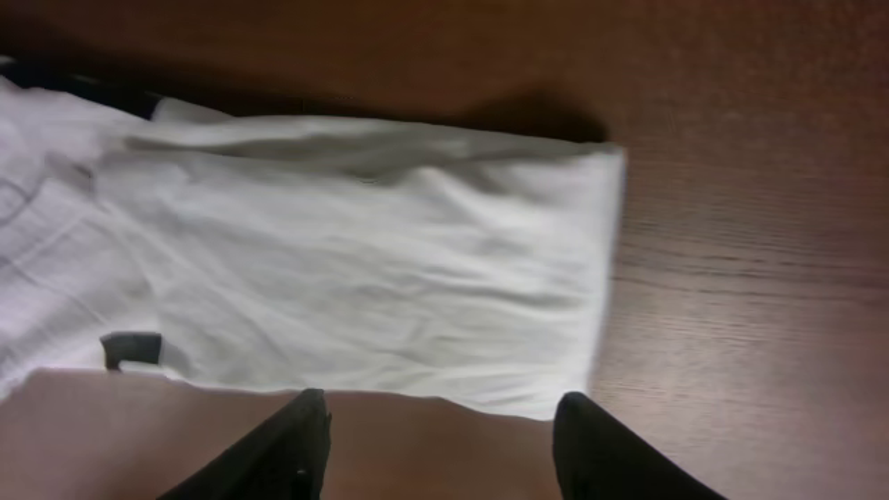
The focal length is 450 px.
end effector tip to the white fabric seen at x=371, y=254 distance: 14.6 cm
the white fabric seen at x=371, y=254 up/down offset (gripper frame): down 2.8 cm
